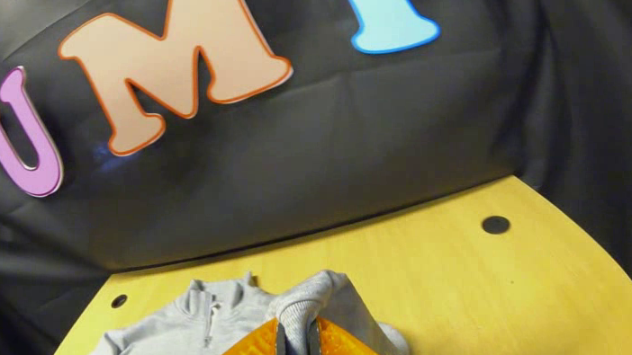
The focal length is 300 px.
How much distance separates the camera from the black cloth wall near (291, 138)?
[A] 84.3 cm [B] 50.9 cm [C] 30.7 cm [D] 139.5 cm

B

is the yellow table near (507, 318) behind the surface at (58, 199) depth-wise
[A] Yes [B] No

B

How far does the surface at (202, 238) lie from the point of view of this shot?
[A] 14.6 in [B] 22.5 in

B

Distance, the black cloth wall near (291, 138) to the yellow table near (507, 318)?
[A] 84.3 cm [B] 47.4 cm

B

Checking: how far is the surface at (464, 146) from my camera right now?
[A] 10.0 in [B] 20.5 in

B

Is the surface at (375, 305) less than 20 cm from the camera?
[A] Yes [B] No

B

